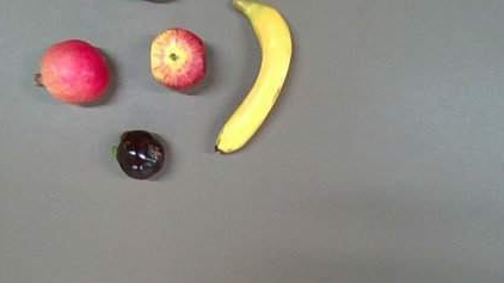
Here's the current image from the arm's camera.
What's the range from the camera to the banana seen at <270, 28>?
0.545 m
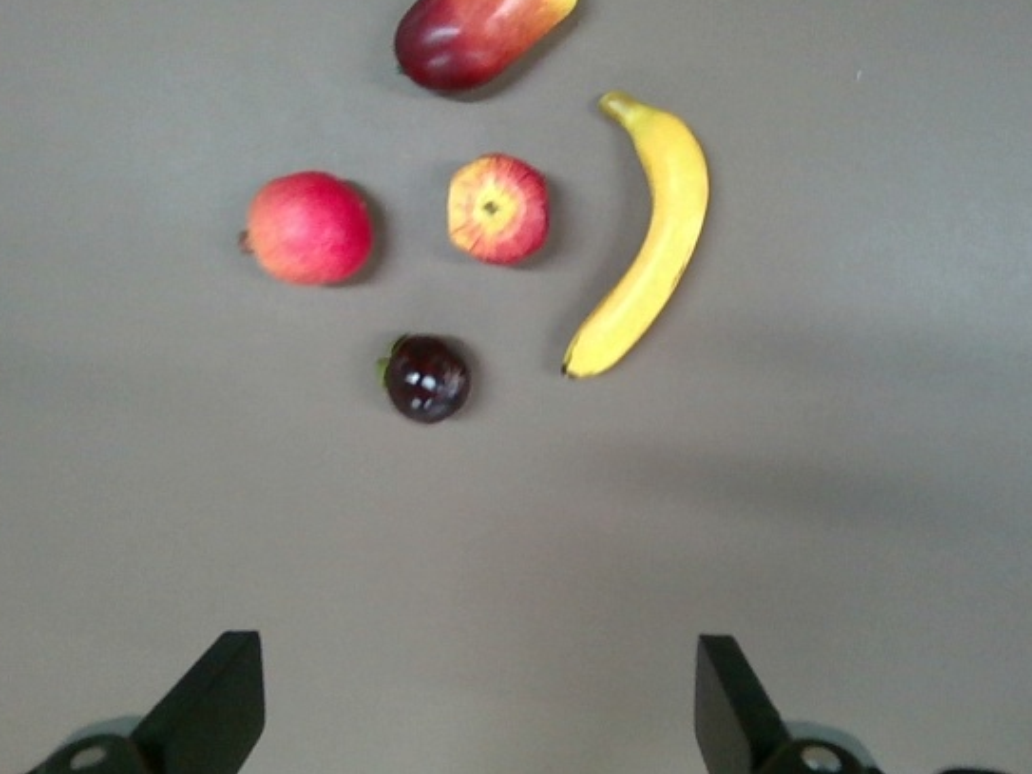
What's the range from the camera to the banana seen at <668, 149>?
0.468 m
